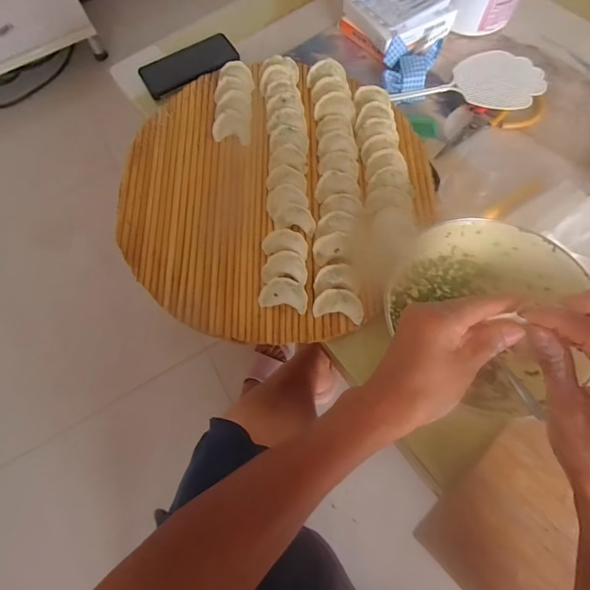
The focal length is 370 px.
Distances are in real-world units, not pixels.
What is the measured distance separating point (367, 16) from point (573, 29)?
391 millimetres

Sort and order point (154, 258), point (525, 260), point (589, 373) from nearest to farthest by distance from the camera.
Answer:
point (589, 373) < point (525, 260) < point (154, 258)

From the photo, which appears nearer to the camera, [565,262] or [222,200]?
[565,262]

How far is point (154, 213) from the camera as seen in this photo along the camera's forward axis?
49.0cm

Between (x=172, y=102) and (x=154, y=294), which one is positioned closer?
(x=154, y=294)

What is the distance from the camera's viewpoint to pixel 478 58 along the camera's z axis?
59.6 centimetres

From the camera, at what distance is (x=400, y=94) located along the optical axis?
0.586 m

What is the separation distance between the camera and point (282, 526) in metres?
0.274

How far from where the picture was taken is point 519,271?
43.3cm

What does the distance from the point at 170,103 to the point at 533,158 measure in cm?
52.9

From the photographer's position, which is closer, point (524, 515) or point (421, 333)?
point (421, 333)

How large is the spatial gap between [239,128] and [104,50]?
1.292m

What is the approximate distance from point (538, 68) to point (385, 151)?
313mm

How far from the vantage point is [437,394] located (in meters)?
0.257

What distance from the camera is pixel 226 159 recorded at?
52.1 centimetres

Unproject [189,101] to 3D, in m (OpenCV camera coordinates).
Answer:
(-0.161, -0.294, 0.547)

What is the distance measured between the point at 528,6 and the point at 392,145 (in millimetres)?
488

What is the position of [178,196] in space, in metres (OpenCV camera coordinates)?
(-0.159, -0.135, 0.500)

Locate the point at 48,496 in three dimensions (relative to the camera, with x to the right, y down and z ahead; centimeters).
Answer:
(-55.3, 44.8, 83.8)

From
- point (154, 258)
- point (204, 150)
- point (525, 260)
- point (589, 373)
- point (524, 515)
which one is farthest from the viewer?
point (204, 150)

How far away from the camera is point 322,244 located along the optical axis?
1.504ft

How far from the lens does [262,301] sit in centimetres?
45.0

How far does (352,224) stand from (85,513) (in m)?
0.961
